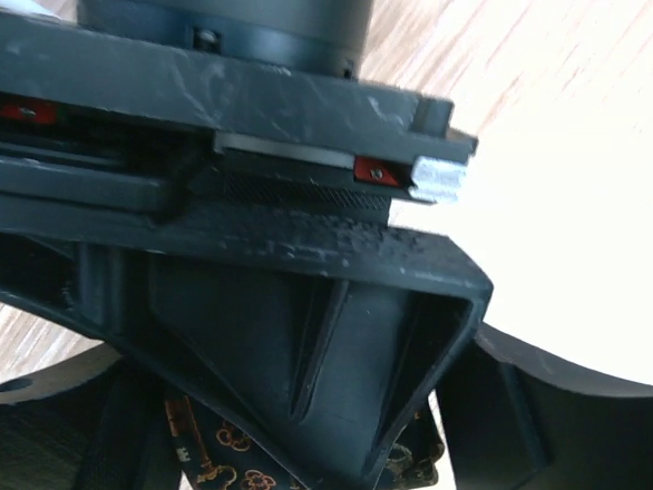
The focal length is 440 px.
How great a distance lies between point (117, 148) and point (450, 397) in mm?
102

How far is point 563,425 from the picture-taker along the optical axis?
2.53 inches

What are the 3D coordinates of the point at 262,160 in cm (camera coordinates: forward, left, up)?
(7.6, 1.1, 1.5)

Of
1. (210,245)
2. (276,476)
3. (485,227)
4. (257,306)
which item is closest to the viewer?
(210,245)

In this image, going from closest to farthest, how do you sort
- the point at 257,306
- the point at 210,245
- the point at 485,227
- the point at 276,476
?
the point at 210,245
the point at 257,306
the point at 276,476
the point at 485,227

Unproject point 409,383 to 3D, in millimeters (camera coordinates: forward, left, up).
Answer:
(87, -17, -28)

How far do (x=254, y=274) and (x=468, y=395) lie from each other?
0.063 meters

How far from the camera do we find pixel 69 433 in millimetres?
66

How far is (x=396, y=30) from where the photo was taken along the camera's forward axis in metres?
0.157

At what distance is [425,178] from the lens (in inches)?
2.72

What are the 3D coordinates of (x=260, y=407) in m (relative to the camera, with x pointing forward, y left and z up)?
(0.092, 0.014, -0.034)

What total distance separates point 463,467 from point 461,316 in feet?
0.195

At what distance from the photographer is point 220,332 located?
84 mm

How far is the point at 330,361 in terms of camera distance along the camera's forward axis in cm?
8.8

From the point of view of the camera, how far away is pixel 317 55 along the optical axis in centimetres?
7.1

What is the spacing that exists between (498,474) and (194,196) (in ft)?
0.265

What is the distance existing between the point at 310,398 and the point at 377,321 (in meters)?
0.023

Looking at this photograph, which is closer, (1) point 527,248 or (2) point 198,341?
(2) point 198,341

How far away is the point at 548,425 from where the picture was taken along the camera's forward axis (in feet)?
0.225

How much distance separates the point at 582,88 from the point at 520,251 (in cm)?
6.5

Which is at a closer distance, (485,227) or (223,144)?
(223,144)

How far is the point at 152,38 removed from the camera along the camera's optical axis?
0.065m

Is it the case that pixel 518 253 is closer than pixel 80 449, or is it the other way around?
pixel 80 449
